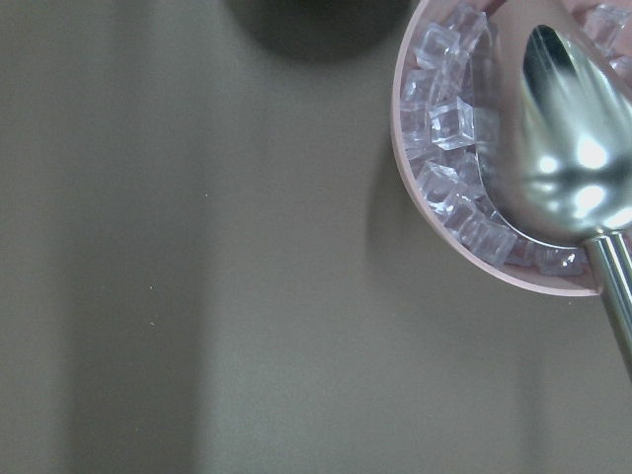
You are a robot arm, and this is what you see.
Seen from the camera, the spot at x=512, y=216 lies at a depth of 25.8 cm.
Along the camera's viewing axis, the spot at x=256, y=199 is 32.4 cm out.
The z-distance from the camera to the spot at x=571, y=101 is 24.7 cm.
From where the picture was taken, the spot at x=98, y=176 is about 31.7 cm away.
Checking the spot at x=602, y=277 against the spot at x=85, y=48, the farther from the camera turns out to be the spot at x=85, y=48.
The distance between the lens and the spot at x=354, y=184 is 32.9 cm.
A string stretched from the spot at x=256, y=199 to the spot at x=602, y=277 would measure 21.6 cm.
